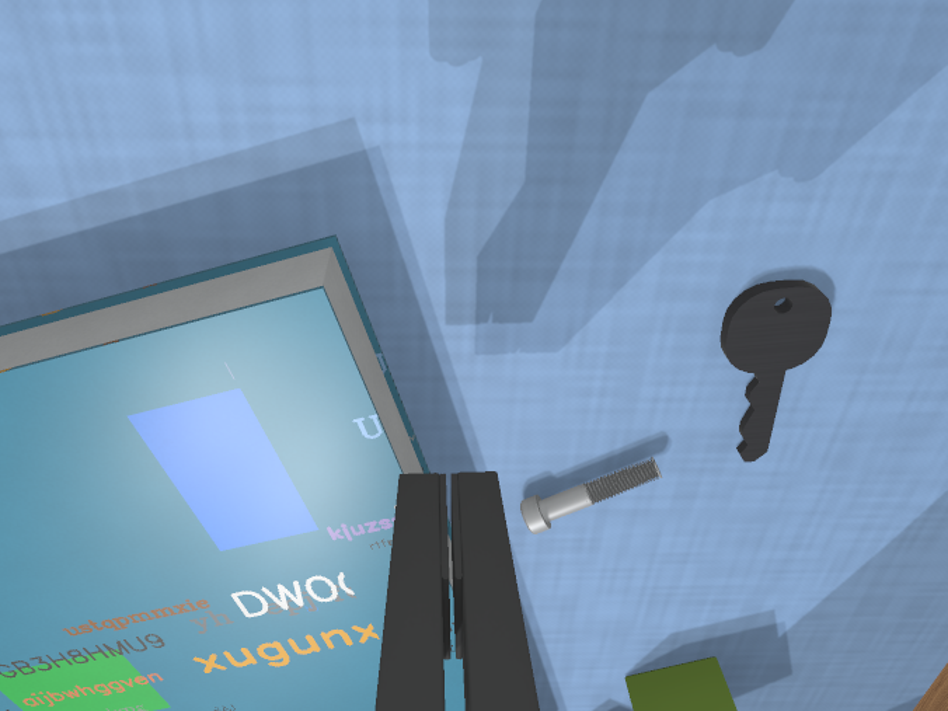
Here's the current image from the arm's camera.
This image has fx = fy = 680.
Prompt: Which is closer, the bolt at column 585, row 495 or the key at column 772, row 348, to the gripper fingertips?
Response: The bolt.

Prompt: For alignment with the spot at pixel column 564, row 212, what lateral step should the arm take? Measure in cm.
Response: Right by 2.4 cm.

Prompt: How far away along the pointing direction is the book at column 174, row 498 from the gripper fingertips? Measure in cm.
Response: 1.2 cm.

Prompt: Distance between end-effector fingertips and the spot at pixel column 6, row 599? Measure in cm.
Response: 11.4 cm.

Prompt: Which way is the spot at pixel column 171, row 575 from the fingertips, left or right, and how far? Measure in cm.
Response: Left by 6.5 cm.

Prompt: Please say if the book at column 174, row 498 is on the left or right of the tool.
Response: Left.

